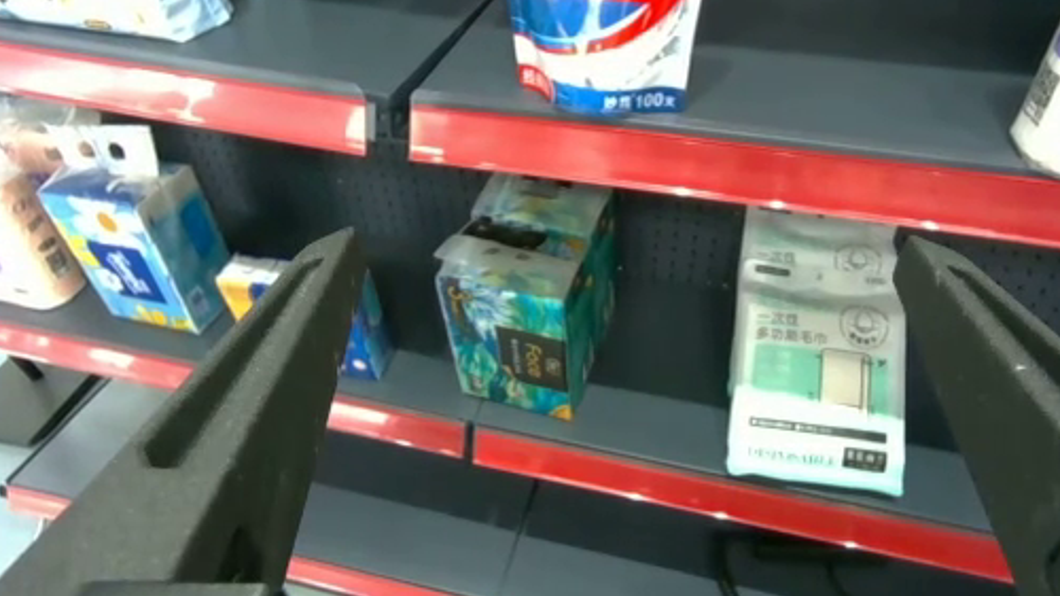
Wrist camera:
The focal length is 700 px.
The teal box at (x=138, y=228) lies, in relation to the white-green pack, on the left side of it in the image.
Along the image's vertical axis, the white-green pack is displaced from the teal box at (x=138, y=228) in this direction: down.
